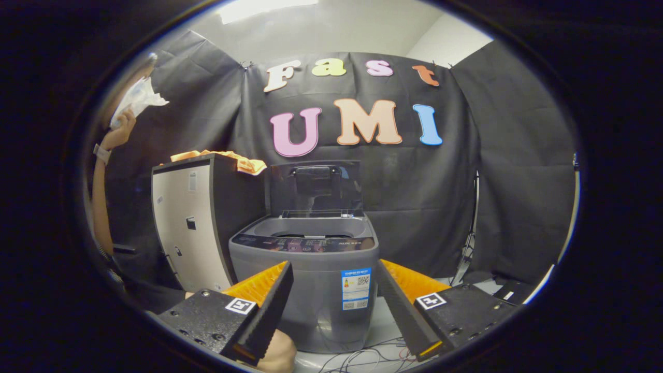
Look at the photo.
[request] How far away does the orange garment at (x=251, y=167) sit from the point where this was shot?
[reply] approximately 47.8 cm
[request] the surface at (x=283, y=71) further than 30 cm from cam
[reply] yes
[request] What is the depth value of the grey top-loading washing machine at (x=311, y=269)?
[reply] approximately 27.0 cm
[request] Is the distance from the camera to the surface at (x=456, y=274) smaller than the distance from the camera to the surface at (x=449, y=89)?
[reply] no
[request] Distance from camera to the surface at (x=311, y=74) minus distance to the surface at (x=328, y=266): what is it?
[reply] approximately 52.3 cm
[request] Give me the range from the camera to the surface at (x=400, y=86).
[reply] approximately 75.9 cm
